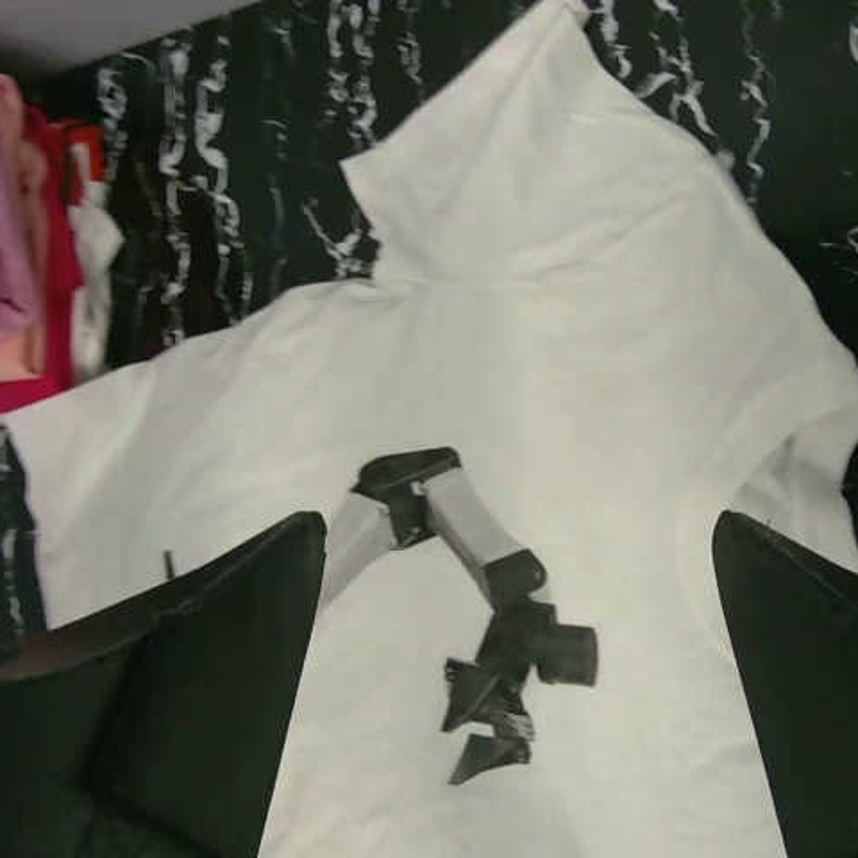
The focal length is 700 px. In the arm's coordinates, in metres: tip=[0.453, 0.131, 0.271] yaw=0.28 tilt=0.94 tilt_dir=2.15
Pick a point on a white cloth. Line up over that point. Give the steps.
White cloth: pixel (583, 317)
Going straight down, the gripper lands at: (696, 475)
Gap right in the image ≈ -0.065 m
Gap up in the image ≈ 0.094 m
Image right, in the arm's axes = (cos(yaw), sin(yaw)) = (cos(0.28), sin(0.28)) = (0.961, 0.276)
Image up, in the arm's axes = (-sin(yaw), cos(yaw)) = (-0.276, 0.961)
Move = gap right * image right + gap up * image up = -0.065 * (0.961, 0.276) + 0.094 * (-0.276, 0.961) = (-0.088, 0.072) m
Target = tip + move = (0.453, 0.131) + (-0.088, 0.072) = (0.365, 0.203) m
Distance to move = sqrt((-0.088)^2 + 0.072^2) = 0.114 m
Lined up before moving (within 0.02 m)? 0.114 >= 0.02, so no
